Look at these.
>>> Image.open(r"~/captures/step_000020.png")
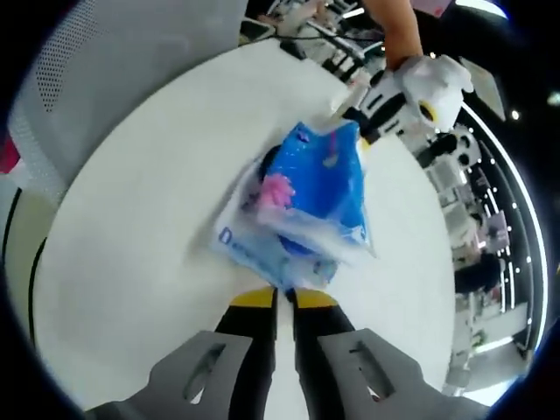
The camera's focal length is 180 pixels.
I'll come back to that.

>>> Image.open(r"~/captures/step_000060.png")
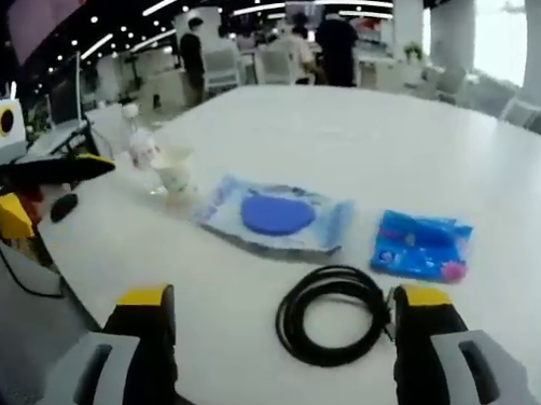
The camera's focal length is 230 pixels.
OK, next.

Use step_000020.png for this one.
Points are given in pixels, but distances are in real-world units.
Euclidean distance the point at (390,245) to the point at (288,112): 27.2 cm.
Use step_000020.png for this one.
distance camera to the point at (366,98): 16.8 cm.
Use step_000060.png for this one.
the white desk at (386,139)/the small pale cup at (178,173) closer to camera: The small pale cup.
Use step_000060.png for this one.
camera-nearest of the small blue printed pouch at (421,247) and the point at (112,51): The small blue printed pouch at (421,247).
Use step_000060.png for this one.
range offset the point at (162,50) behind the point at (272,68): 159.4 cm.
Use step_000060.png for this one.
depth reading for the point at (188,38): 262.1 cm.
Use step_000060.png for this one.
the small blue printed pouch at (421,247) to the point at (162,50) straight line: 603.7 cm.
